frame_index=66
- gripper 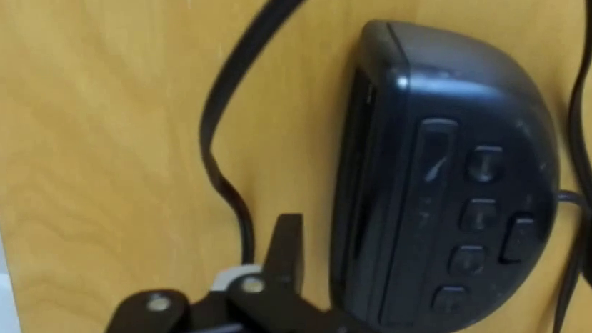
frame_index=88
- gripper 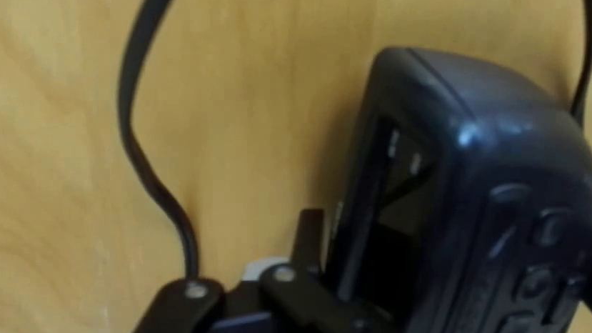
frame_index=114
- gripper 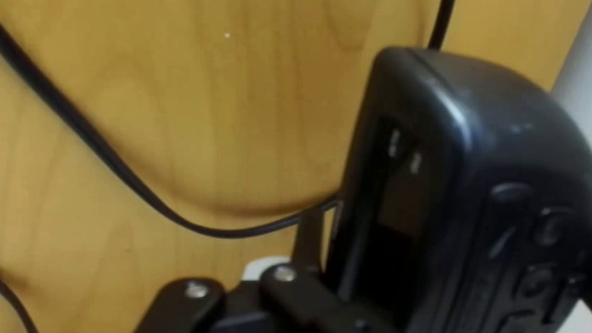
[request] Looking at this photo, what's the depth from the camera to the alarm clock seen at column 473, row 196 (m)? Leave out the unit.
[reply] 0.105
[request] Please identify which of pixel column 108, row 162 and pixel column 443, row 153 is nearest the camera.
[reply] pixel column 443, row 153
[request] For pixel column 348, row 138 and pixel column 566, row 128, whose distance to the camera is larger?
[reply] pixel column 348, row 138
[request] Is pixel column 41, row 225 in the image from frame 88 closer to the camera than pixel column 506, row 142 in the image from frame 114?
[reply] no
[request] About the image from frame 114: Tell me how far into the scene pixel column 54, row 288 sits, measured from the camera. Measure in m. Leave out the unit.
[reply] 0.194
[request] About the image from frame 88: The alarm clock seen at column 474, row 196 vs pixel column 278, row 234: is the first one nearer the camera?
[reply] yes
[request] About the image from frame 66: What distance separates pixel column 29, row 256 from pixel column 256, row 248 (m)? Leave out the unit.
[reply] 0.090
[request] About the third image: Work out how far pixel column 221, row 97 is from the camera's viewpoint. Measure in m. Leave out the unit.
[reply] 0.180
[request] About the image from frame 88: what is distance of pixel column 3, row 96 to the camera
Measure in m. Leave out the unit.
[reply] 0.164
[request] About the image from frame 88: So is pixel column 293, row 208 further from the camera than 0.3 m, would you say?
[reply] no
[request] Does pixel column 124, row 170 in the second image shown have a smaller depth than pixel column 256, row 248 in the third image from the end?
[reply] yes
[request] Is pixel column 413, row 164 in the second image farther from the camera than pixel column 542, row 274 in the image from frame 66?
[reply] no
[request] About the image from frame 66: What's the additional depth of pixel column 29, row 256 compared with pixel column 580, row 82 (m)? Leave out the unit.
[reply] 0.055
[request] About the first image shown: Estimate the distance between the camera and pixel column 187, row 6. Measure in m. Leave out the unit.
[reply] 0.168
